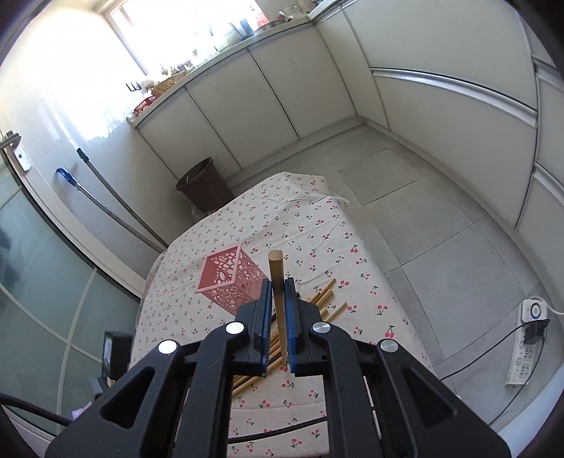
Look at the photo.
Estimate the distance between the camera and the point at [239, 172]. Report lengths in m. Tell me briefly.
About 1.338 metres from the camera.
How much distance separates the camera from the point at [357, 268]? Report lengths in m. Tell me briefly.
Maybe 0.321 metres.
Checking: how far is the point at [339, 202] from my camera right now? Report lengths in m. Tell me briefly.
Looks like 0.486 metres.
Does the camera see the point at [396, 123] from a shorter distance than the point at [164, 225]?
Yep
